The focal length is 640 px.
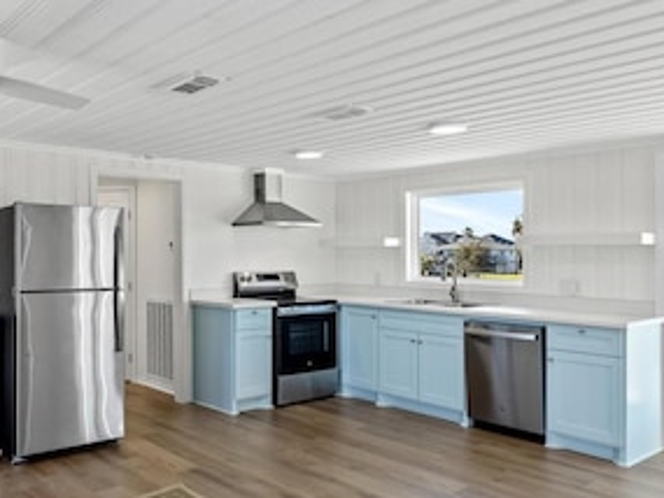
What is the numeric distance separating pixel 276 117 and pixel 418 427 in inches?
109

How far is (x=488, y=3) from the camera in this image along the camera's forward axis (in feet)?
7.44

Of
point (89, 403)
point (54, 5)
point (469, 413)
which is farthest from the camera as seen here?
point (469, 413)

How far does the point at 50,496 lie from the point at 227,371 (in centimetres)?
217

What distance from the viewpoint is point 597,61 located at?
2.97 meters

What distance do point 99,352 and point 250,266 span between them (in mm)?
2189

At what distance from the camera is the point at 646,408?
469cm

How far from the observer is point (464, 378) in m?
5.29

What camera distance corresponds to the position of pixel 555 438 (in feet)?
15.9

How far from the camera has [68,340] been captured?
421 centimetres

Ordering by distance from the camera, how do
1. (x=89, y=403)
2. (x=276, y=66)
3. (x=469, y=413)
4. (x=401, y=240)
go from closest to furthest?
(x=276, y=66), (x=89, y=403), (x=469, y=413), (x=401, y=240)

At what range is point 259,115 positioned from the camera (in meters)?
3.83

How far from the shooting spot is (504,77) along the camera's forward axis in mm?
3176

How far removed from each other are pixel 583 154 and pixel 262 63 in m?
3.34

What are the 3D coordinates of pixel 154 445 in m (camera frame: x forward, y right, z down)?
(4.46, -1.30, 1.42)

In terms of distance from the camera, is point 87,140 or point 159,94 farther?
point 87,140

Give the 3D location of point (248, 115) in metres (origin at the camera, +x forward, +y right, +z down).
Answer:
(3.82, -0.53, -0.80)

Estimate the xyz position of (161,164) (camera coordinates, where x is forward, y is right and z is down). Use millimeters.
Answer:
(5576, -1554, -760)

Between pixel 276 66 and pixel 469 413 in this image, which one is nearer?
pixel 276 66

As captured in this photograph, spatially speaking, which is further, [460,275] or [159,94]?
[460,275]

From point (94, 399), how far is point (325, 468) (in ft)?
5.50

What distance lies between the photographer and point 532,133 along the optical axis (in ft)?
15.2

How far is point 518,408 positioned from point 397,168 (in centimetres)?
251
